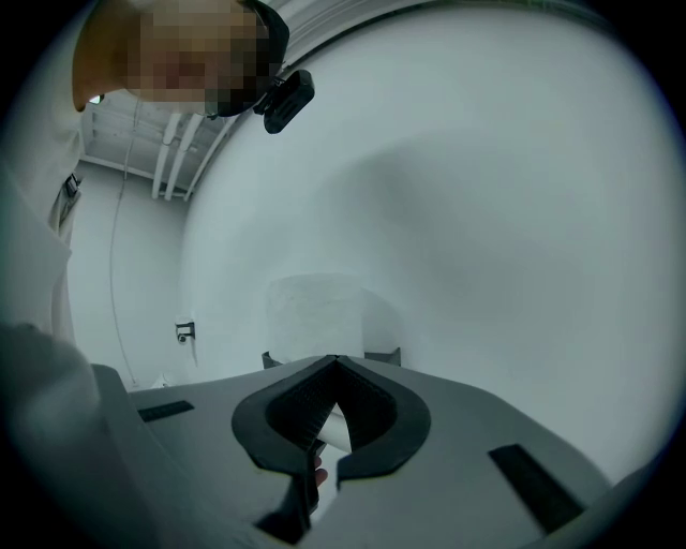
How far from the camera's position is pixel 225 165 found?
74.9 cm

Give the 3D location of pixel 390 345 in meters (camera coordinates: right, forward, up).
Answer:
(0.063, 0.200, -0.096)

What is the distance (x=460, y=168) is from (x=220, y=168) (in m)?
1.304

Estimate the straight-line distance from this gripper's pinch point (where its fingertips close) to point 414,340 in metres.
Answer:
0.129

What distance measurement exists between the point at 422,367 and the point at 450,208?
20.6 cm

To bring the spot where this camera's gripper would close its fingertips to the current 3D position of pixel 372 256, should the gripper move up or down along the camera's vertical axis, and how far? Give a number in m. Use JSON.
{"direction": "up", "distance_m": 0.077}

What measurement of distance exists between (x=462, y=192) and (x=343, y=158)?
0.729 feet

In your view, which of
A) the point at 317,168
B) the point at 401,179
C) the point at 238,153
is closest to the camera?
the point at 401,179

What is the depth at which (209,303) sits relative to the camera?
0.563 metres

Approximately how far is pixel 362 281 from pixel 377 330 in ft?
0.236

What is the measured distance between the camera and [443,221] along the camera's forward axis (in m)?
0.183

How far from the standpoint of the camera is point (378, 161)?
0.237 metres

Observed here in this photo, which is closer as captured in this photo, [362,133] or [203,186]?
[362,133]

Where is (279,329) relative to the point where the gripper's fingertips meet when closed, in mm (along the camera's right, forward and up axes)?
(-70, 76, -14)

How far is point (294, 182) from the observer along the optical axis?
1.119ft

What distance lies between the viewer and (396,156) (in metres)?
0.222

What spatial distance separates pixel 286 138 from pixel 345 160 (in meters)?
0.300

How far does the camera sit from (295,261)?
30.5 cm

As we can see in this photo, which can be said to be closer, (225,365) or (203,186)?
(225,365)

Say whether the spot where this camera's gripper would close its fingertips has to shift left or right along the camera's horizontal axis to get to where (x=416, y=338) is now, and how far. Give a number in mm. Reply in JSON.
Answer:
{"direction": "right", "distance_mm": 99}

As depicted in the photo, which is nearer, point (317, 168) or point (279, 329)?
point (279, 329)

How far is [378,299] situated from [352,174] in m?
0.220

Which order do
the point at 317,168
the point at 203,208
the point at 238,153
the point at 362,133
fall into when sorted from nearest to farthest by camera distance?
the point at 362,133, the point at 317,168, the point at 238,153, the point at 203,208

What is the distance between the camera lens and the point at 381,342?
20.7cm

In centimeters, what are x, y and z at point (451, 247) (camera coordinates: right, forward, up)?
(13.3, 17.5, 3.3)

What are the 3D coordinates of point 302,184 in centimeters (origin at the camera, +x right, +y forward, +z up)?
(-8.8, 32.4, 19.5)

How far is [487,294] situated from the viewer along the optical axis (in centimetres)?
14.9
